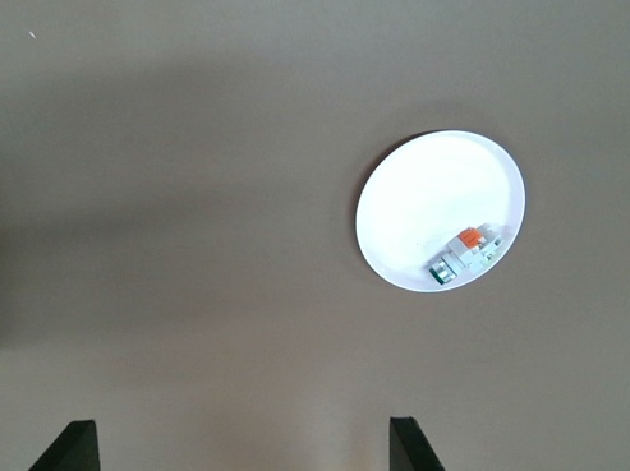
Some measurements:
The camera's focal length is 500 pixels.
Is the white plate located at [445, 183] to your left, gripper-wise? no
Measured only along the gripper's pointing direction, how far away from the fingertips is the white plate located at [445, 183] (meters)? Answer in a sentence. Depth-wise, along the approach, the white plate located at [445, 183] lies in front of the fingers by 0.378 meters.
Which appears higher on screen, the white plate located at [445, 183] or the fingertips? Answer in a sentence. The white plate located at [445, 183] is higher in the photo.
